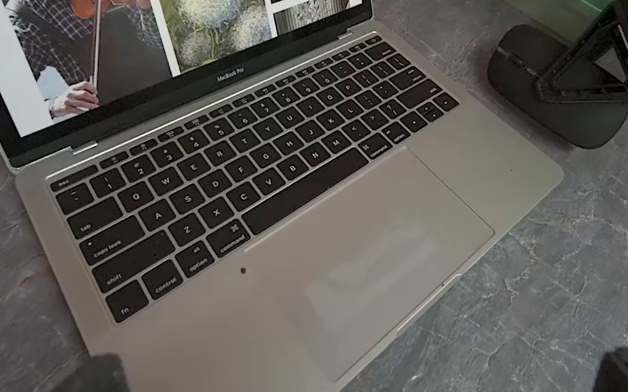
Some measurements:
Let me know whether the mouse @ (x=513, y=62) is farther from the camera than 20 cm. yes
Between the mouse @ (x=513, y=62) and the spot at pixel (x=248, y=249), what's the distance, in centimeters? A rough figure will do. Estimated: 25 cm.
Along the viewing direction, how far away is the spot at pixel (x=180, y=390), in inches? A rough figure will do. It's roughly 10 in from the lens.
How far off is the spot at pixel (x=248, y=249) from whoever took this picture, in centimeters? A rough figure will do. About 31 cm.
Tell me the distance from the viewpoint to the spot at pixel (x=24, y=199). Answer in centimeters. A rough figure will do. Its depth is about 31 cm.
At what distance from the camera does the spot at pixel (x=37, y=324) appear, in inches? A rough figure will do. Around 11 in.
